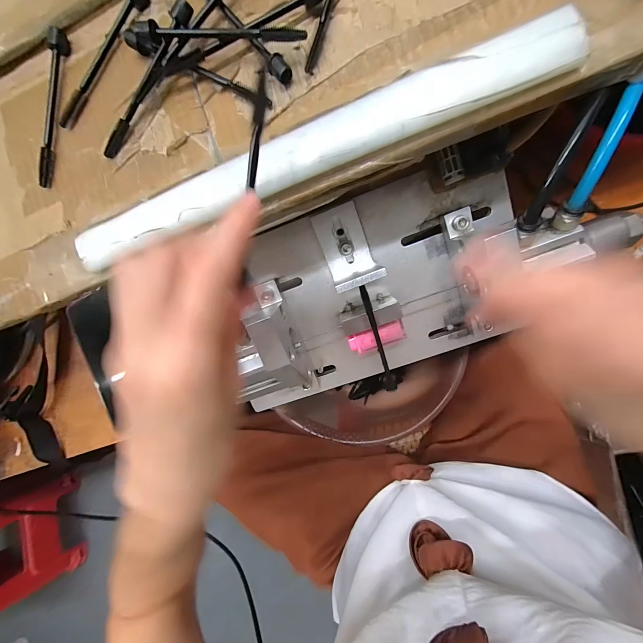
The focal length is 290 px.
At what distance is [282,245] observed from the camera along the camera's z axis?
0.26m

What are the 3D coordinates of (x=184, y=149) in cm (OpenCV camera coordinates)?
(-8.6, -10.8, 18.5)

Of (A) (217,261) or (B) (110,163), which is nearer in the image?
(A) (217,261)

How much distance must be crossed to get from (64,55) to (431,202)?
27.8 centimetres

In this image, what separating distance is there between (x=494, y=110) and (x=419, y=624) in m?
0.33

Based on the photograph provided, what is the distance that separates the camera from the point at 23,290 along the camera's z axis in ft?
0.69

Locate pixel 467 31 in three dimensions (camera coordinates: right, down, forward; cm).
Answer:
(7.6, -15.1, 15.3)

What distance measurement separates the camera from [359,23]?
0.17 metres

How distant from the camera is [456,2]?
155mm

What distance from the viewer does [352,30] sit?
166mm

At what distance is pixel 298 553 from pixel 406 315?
1.146 ft

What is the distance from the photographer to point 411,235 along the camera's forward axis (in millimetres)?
251

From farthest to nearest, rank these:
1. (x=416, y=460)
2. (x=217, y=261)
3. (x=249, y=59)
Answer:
(x=416, y=460) > (x=249, y=59) > (x=217, y=261)

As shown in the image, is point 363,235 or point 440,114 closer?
point 440,114

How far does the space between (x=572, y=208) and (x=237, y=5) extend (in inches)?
9.28

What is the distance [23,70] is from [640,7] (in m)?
0.37

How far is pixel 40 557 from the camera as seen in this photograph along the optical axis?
1.08 m

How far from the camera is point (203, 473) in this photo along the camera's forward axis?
137 millimetres

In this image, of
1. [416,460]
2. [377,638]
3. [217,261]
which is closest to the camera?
[217,261]

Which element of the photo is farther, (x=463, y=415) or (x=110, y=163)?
(x=463, y=415)

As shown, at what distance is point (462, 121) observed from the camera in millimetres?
156

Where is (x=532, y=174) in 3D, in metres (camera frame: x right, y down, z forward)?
(0.194, -0.135, 0.270)

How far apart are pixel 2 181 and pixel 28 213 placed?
28 millimetres
